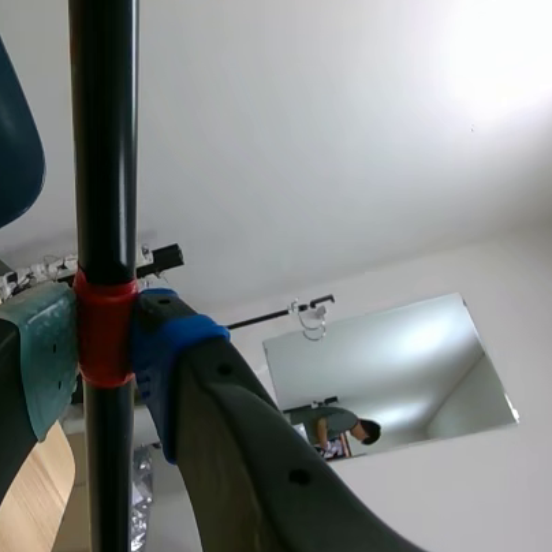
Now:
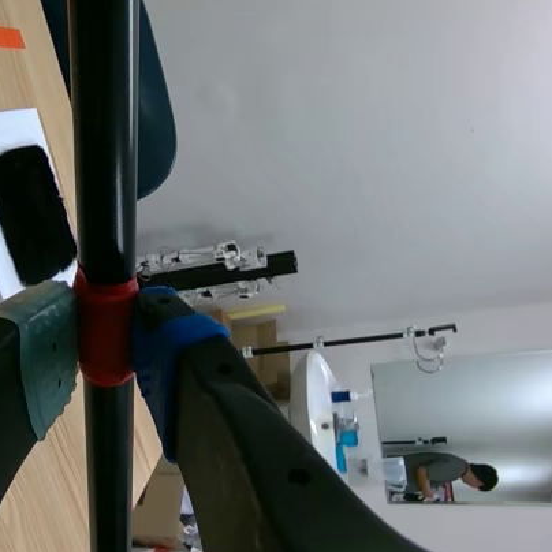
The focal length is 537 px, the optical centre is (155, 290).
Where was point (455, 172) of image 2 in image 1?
[314, 153]
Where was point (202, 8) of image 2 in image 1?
[55, 9]
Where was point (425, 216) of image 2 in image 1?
[293, 196]
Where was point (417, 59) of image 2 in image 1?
[268, 50]
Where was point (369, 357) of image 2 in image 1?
[260, 335]
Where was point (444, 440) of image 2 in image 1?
[335, 399]
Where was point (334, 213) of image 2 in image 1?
[210, 202]
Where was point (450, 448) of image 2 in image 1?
[341, 404]
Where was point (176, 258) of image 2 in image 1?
[62, 266]
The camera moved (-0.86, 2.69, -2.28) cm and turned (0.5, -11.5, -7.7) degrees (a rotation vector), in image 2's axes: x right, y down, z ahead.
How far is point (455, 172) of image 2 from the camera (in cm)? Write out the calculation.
Match in image 1: (314, 153)
Lens distortion: small
With the camera's turn undone = (314, 153) rotated by (-0.5, 11.5, 7.7) degrees = (459, 178)
Disparity in y = 178 - 172 = 6 px, too small to triangulate
Depth ~ 187.4 cm
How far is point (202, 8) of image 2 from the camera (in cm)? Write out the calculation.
Match in image 1: (55, 9)
Lens distortion: small
With the camera's turn undone = (55, 9) rotated by (-0.5, 11.5, 7.7) degrees = (201, 14)
Disparity in y = 14 - 8 = 6 px, too small to triangulate
Depth ~ 149.7 cm
